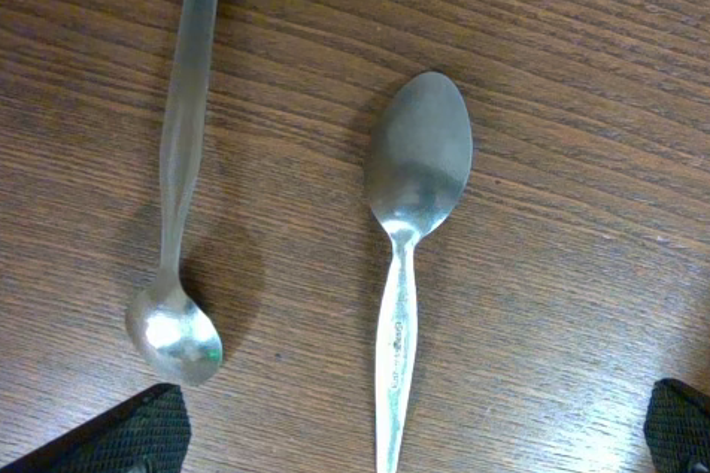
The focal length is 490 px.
To be level with the large spoon at pixel x=407, y=251, the gripper must still advance 0.047 m.
To line the gripper up with the small long-handled spoon at pixel x=178, y=191, it needs to move 0.063 m to the left.
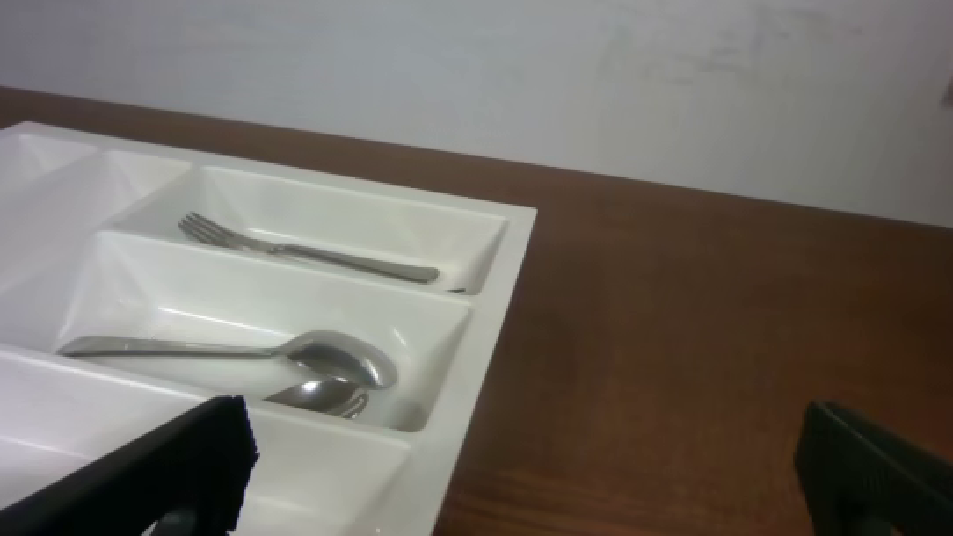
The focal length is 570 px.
To be level with the large spoons at pixel x=343, y=355, the gripper must still advance 0.195 m.
To line the gripper up with the large spoons at pixel x=343, y=355, it needs to move 0.103 m to the left.
